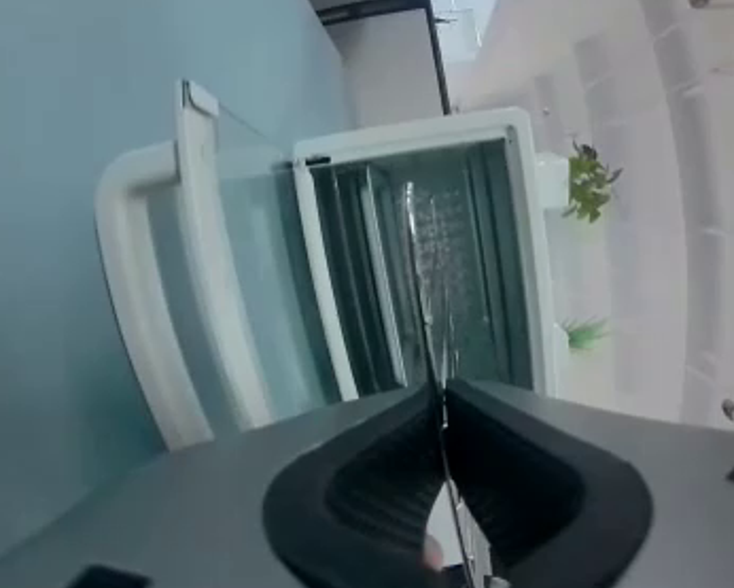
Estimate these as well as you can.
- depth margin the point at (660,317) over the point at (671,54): 1.26 metres
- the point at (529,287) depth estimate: 0.31 metres
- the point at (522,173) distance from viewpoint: 0.27 metres
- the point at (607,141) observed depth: 2.96 metres
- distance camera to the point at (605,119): 2.86 metres
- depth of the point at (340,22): 0.66 metres
